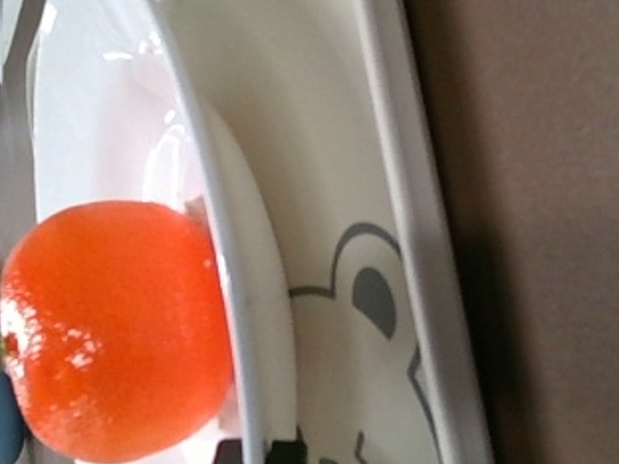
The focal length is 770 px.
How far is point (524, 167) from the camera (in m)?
0.122
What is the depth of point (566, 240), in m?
0.116
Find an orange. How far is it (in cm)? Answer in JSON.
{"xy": [110, 300], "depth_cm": 19.6}
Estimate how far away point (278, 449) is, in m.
0.152
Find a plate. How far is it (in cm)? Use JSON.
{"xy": [123, 131], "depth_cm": 26.4}
